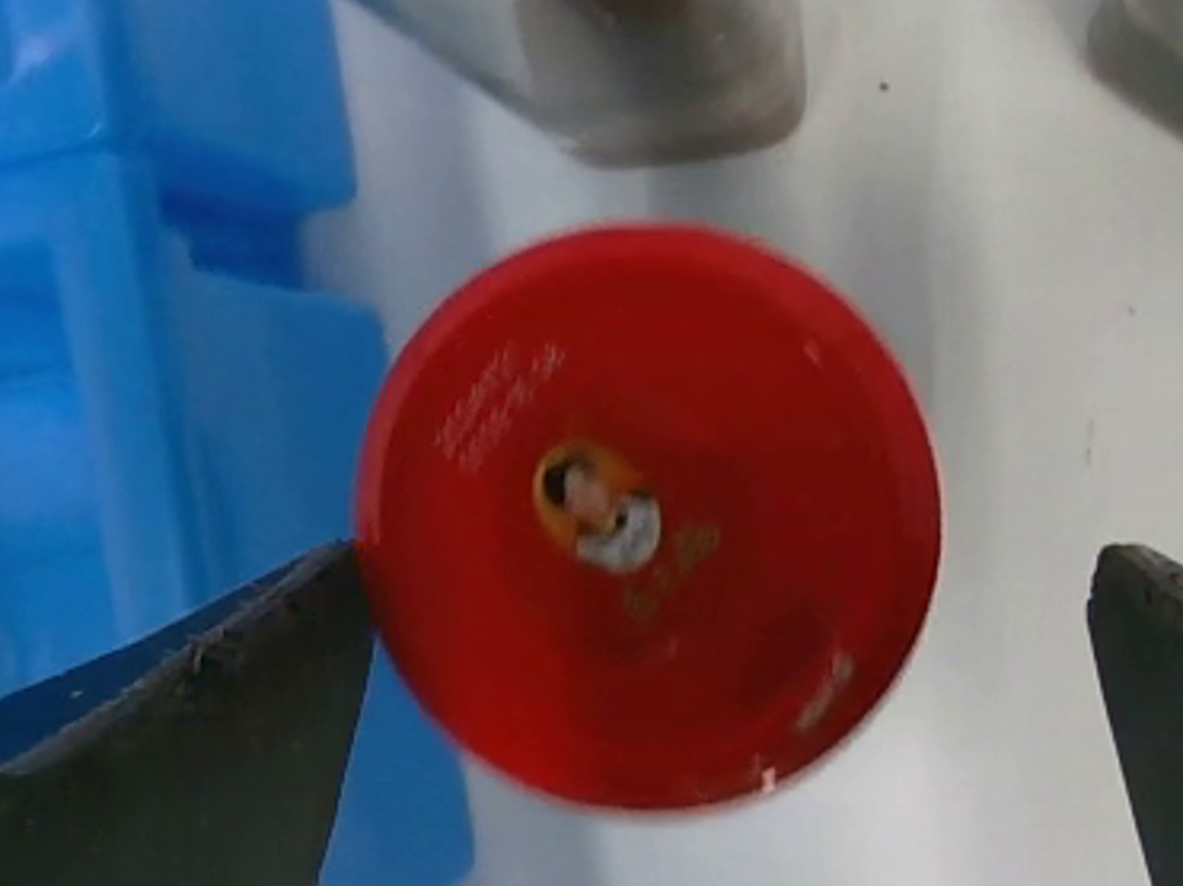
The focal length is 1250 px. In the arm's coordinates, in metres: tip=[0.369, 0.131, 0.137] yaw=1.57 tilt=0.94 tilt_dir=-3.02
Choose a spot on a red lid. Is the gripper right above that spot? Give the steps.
Red lid: pixel (648, 517)
Spot straight below the gripper: (728, 569)
Gap right in the picture ≈ -0.005 m
Gap up in the picture ≈ 0.007 m
Picture right, in the arm's axes = (cos(yaw), sin(yaw)) = (cos(1.57), sin(1.57)) = (0.001, 1.000)
Picture up, in the arm's axes = (-sin(yaw), cos(yaw)) = (-1.000, 0.001)
Move = gap right × picture right + gap up × picture up = -0.005 × (0.001, 1.000) + 0.007 × (-1.000, 0.001) = (-0.007, -0.005) m
Target = tip + move = (0.369, 0.131) + (-0.007, -0.005) = (0.362, 0.126) m
Length of the move = √((-0.007)² + (-0.005)²) = 0.009 m
Lined up (within 0.02 m)? 0.009 < 0.02, so yes
